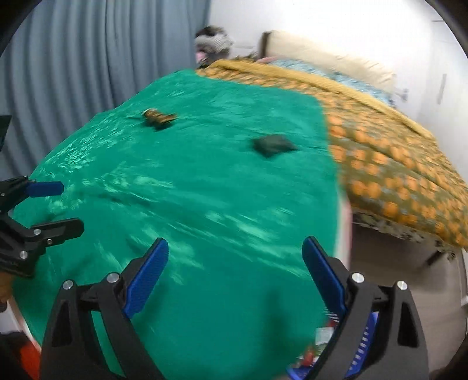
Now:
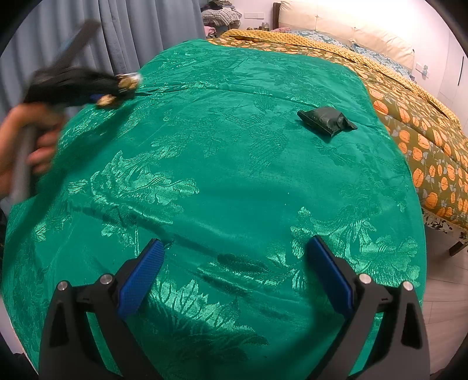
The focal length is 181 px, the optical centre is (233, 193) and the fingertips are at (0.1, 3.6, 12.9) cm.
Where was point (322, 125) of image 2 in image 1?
[268, 148]
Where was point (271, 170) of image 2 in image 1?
[219, 179]
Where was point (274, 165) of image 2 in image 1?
[222, 176]
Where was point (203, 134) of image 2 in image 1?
[178, 154]
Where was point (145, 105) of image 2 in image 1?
[140, 130]
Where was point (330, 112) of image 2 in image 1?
[275, 139]
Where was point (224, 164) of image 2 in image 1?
[188, 175]
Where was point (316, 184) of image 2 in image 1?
[250, 186]
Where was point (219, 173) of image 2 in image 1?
[185, 179]
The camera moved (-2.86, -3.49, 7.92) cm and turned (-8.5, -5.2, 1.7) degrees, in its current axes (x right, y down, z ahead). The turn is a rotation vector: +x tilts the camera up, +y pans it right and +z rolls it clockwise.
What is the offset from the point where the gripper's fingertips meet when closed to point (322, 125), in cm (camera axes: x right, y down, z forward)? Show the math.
Same point in image 1: (268, 148)
Lens distortion: too large to triangulate
Estimated depth ≈ 17.3 cm
Right of the camera ≈ 10.0 cm
Down from the camera ≈ -7.6 cm
From the fingertips = (right, down, depth) - fingertips = (10.0, -7.6, 17.3) - (0.1, 3.6, 12.9) = (9.9, -11.2, 4.4) cm
Between the fingers? no
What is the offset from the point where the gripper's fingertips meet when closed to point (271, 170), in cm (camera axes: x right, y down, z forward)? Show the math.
Same point in image 1: (219, 179)
Lens distortion: small
With the camera's turn undone = (219, 179) rotated by (8.5, 5.2, -1.7) degrees = (235, 152)
Disparity in x = 235 - 271 = -36 px
Pixels from centre = 235 - 233 = 2 px
Depth = (focal length * move right - pixels from centre * move ahead) / disparity = (181 * (-2.86) - 2 * 7.92) / (-36) = (-517.66 - 15.84) / (-36) = -533.5 / (-36) = 14.8 cm
Right of the camera = (x - centre x) * depth / focal length = (271 - 233) * 14.8 / 181 = 3.1 cm
Down from the camera = (y - centre y) * depth / focal length = (170 - 193) * 14.8 / 181 = -1.9 cm
From the fingertips = (right, down, depth) - fingertips = (3.1, -1.9, 14.8) - (0.1, 3.6, 12.9) = (3.0, -5.5, 1.9) cm
Between the fingers? no
